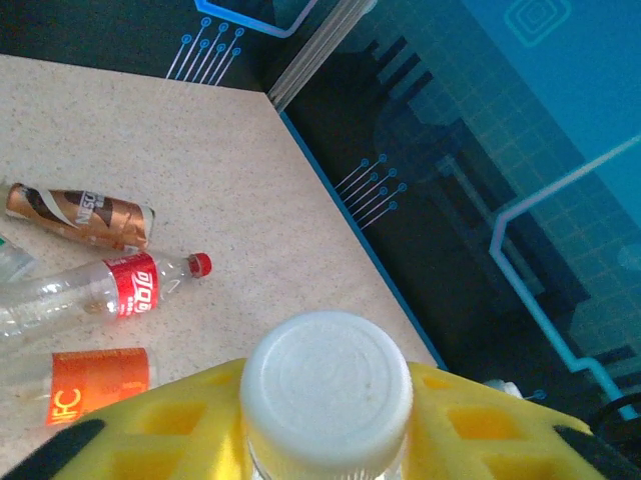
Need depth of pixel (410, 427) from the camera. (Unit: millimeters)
75
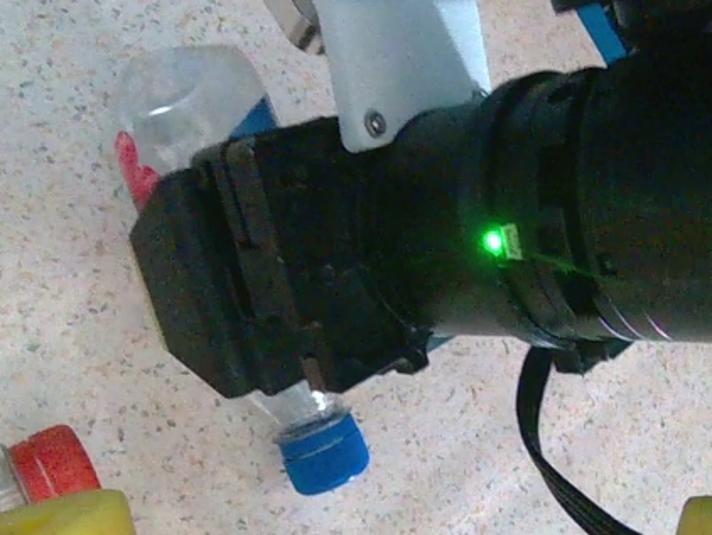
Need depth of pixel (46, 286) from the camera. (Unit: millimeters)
242
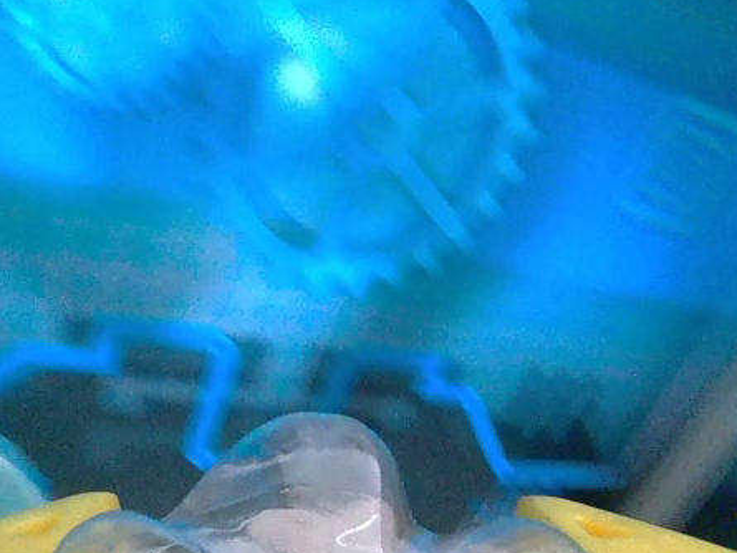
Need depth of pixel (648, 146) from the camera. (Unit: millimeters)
619
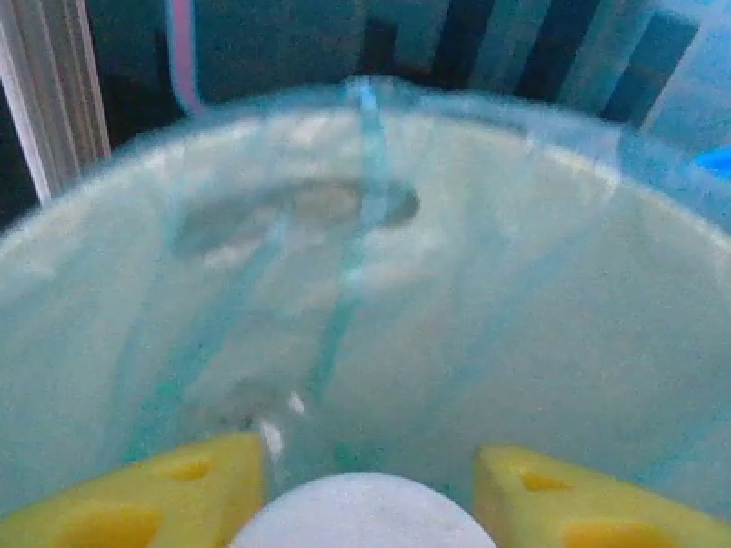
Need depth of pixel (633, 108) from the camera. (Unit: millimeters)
335
